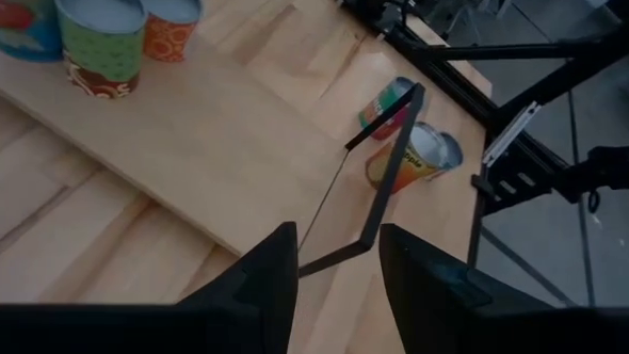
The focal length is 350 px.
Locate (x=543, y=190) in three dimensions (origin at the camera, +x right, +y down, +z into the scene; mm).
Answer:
(527, 31, 792)

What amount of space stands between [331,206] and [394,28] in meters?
0.457

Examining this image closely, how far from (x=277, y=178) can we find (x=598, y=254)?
301.6cm

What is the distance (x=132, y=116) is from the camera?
332 mm

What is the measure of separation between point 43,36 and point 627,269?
3560 millimetres

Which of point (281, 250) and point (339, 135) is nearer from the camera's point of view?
point (281, 250)

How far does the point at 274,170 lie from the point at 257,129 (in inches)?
2.08

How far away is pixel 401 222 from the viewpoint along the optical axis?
0.510 metres

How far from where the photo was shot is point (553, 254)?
219.6cm

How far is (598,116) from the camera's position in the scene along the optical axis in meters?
3.688

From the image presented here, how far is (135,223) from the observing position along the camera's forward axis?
33.2 cm

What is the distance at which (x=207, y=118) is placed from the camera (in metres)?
0.372

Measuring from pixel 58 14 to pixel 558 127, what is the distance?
3680mm

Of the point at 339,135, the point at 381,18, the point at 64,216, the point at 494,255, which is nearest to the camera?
the point at 64,216

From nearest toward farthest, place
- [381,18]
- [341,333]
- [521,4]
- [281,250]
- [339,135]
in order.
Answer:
[281,250] < [341,333] < [339,135] < [381,18] < [521,4]

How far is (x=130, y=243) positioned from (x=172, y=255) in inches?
1.54

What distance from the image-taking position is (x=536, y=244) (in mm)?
2153

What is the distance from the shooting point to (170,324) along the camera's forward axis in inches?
1.35

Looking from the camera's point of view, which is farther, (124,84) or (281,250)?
(124,84)

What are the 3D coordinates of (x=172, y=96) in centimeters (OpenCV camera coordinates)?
(-15.0, -8.5, 36.2)

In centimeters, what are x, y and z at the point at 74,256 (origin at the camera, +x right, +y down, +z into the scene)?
(-21.0, 6.9, 29.6)

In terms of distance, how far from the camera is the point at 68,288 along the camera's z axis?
11.18 inches

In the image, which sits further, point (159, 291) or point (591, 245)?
point (591, 245)
